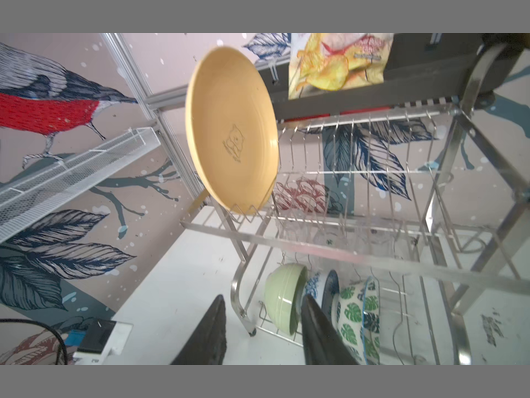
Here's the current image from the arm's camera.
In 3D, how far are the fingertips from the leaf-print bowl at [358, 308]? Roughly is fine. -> 23 cm.
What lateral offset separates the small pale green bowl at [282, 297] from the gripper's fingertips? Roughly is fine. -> Right 3 cm.
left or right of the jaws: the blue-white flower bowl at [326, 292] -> Right.
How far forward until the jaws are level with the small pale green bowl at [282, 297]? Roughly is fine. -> 14 cm.
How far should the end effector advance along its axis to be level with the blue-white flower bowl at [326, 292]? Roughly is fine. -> 13 cm.
